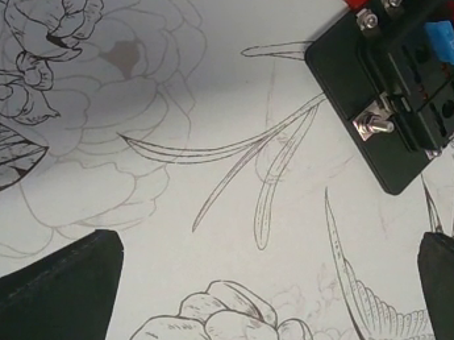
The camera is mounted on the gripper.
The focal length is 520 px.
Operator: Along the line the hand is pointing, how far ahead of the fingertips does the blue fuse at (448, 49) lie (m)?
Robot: 0.093
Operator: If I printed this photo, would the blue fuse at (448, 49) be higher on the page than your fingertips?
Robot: yes
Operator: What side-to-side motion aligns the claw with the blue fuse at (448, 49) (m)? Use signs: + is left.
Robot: -0.077
